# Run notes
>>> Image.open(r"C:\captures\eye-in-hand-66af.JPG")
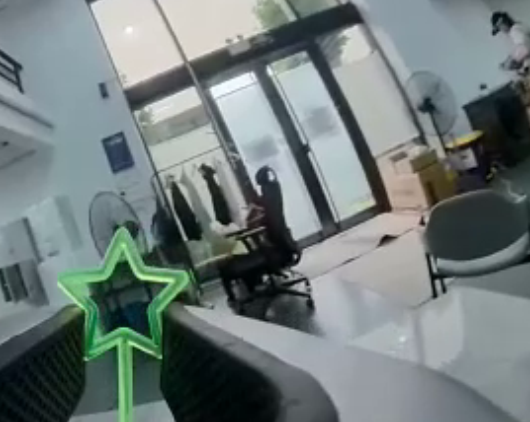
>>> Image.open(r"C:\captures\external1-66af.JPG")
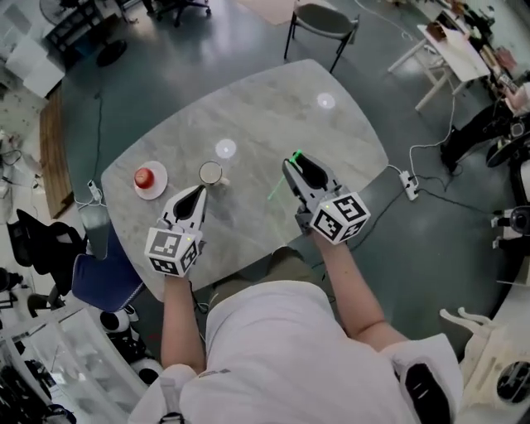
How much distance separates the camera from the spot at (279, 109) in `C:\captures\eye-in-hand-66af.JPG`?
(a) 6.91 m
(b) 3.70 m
(b)
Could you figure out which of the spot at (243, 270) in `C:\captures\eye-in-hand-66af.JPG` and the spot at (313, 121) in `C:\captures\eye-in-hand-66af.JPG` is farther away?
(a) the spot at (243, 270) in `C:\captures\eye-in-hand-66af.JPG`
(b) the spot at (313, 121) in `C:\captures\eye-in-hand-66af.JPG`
(b)
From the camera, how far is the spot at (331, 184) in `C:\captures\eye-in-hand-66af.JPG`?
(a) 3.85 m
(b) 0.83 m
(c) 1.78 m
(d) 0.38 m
(a)
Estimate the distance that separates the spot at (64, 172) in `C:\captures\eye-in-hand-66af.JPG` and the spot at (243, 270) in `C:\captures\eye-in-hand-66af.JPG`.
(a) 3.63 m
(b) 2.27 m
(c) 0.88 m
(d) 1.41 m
(b)
